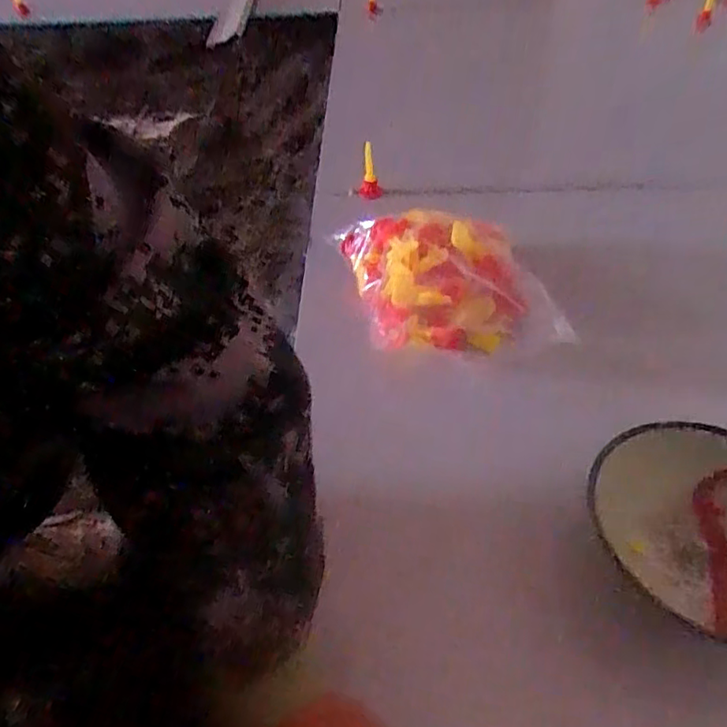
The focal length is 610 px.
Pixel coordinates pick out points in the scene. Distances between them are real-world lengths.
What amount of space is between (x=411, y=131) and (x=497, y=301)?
41.3 centimetres

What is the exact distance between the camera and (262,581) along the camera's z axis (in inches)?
13.21

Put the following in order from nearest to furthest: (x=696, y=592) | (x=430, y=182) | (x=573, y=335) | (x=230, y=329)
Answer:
(x=230, y=329) < (x=696, y=592) < (x=573, y=335) < (x=430, y=182)

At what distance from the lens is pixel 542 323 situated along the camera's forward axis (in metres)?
0.647

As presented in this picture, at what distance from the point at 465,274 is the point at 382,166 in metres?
0.500

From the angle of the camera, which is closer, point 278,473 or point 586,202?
point 278,473

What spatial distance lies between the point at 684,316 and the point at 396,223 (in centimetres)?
36.3

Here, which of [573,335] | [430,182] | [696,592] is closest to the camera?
[696,592]

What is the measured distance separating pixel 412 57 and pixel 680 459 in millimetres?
577

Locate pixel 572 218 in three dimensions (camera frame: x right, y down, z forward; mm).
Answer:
(335, -233, 974)

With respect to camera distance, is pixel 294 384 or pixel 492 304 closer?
pixel 294 384

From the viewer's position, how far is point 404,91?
0.860 m

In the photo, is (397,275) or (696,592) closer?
(696,592)

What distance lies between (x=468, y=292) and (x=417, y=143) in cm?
40.4

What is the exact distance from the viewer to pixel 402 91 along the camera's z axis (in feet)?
2.844

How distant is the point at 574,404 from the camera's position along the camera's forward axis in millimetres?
682

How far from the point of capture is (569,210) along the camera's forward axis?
96.5cm

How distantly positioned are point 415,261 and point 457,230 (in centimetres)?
5.7

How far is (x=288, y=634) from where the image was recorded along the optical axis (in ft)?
1.127

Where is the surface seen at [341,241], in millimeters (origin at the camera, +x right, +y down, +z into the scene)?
(-28, -150, 749)

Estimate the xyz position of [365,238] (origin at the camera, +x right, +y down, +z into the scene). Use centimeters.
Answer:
(0.2, -14.8, 71.9)

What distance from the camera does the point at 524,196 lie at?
3.051 ft

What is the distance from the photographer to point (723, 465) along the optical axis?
1.653ft
